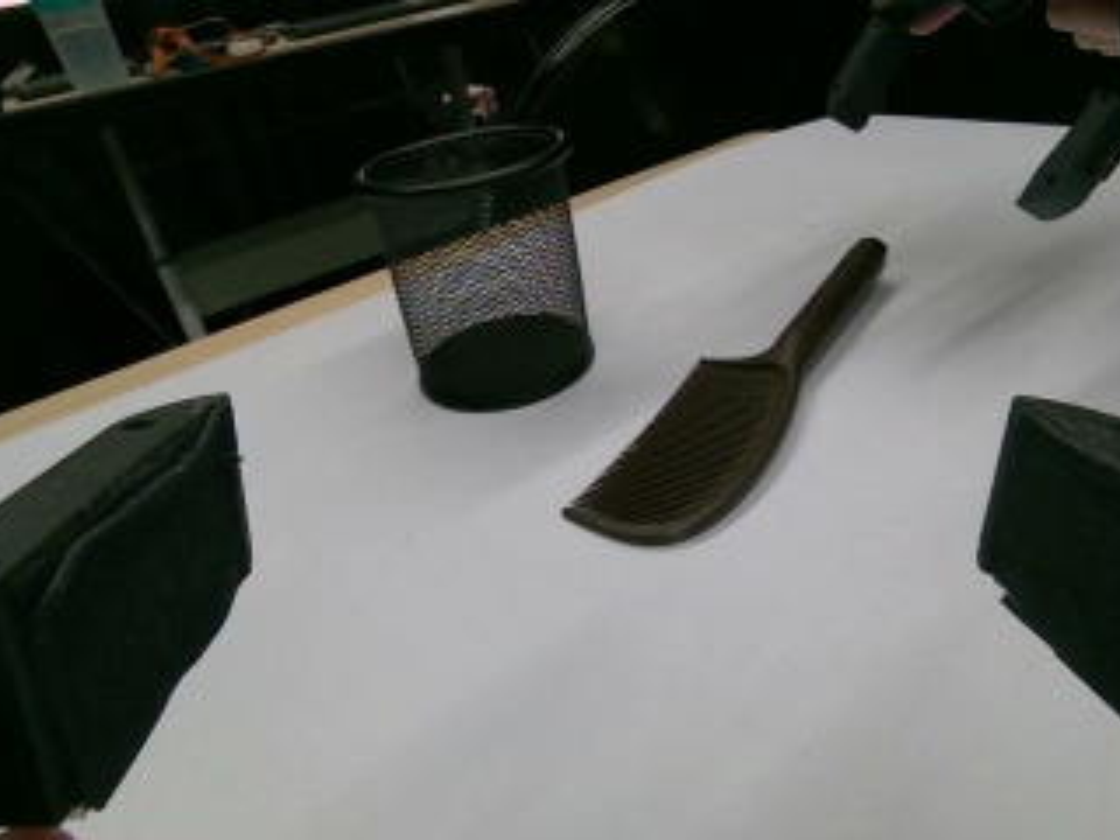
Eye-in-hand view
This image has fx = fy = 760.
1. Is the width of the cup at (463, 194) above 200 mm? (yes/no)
no
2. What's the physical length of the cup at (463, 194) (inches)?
I'd say 4.7 in.
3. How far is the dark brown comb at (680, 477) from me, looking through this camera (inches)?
Somewhere near 10.3 in.
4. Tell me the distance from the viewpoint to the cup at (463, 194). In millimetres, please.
Close to 280 mm.
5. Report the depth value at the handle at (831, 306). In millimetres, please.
The camera is 329 mm from the handle at (831, 306).
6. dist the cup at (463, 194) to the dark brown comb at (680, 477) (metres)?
They're about 0.130 m apart.
